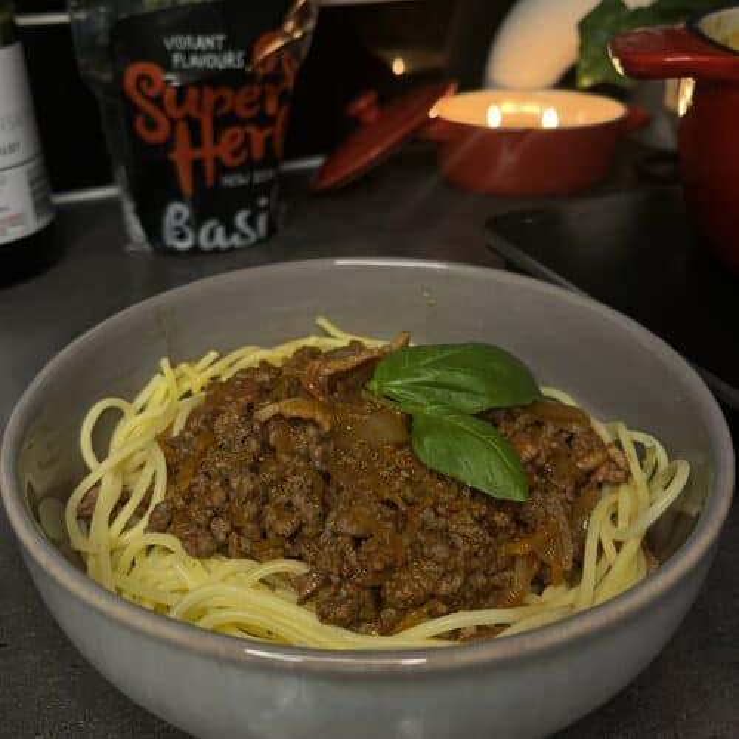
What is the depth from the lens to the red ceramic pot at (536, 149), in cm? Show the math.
Edge pixels: (428, 125), (644, 125)
Physical span across the view: about 12.9 cm
Span in the image = 644 - 428 = 216 px
Focal length: about 920 px
Depth = focal length * physical span / span in the image = 920 * 12.9 / 216 = 54.9 cm
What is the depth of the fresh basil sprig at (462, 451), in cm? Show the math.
Edge pixels: (411, 425), (527, 480)
Physical span across the view: about 3.6 cm
Span in the image = sqrt((527 - 411)^2 + (480 - 425)^2) = 128 px
Depth = focal length * physical span / span in the image = 920 * 3.6 / 128 = 25.9 cm
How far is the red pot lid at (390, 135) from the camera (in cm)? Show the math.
Edge pixels: (315, 191), (445, 81)
Physical span across the view: about 9.7 cm
Span in the image = sqrt((445 - 315)^2 + (191 - 81)^2) = 170 px
Depth = focal length * physical span / span in the image = 920 * 9.7 / 170 = 52.5 cm
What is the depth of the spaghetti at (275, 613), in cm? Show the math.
Edge pixels: (90, 409), (617, 594)
Physical span across the view: about 16.3 cm
Span in the image = sqrt((617 - 90)^2 + (594 - 409)^2) = 559 px
Depth = focal length * physical span / span in the image = 920 * 16.3 / 559 = 26.8 cm
